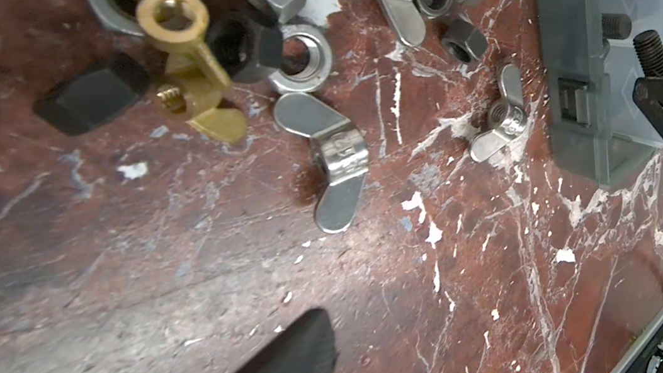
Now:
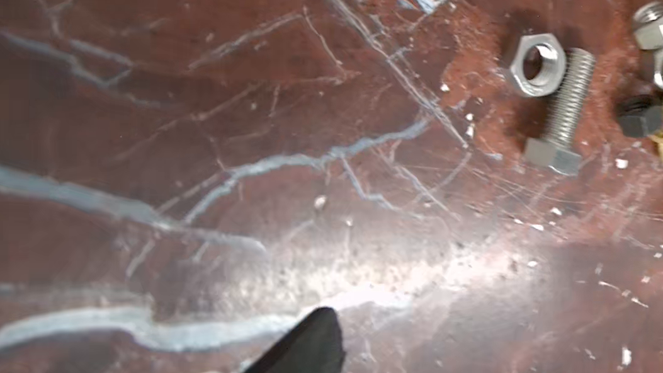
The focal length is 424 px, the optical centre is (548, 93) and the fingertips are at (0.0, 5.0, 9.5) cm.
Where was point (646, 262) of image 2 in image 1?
[278, 277]
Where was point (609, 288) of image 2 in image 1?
[206, 343]
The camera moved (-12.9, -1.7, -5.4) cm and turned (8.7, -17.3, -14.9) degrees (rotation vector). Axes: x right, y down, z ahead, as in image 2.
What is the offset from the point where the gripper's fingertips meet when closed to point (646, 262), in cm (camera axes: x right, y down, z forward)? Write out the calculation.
Match in image 1: (278, 277)
Lens distortion: small
With the camera's turn undone = (278, 277) rotated by (-8.7, 17.3, 14.9) degrees = (380, 269)
Disparity in x = 380 - 646 = -266 px
Pixels from centre = 380 - 548 = -168 px
Depth = (focal length * move right - pixels from centre * move ahead) / disparity = (424 * (-12.9) - (-168) * (-5.4)) / (-266) = (-5469.6 - 907.2) / (-266) = -6376.8 / (-266) = 24.0 cm
Right of the camera: about 5.5 cm
Down from the camera: about 9.0 cm
Offset = (right, down, depth) - fingertips = (5.5, 9.0, 24.0) - (0.0, 5.0, 9.5) = (5.5, 4.0, 14.5) cm
Would closing now pinch that exact spot? no
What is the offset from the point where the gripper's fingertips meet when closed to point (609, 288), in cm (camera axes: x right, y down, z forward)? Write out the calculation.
Match in image 1: (206, 343)
Lens distortion: small
With the camera's turn undone = (206, 343) rotated by (-8.7, 17.3, 14.9) degrees = (311, 304)
Disparity in x = 311 - 609 = -298 px
Pixels from centre = 311 - 548 = -237 px
Depth = (focal length * move right - pixels from centre * move ahead) / disparity = (424 * (-12.9) - (-237) * (-5.4)) / (-298) = (-5469.6 - 1279.8) / (-298) = -6749.4 / (-298) = 22.6 cm
Right of the camera: about 3.2 cm
Down from the camera: about 9.8 cm
Offset = (right, down, depth) - fingertips = (3.2, 9.8, 22.6) - (0.0, 5.0, 9.5) = (3.2, 4.8, 13.1) cm
Would closing now pinch that exact spot? no
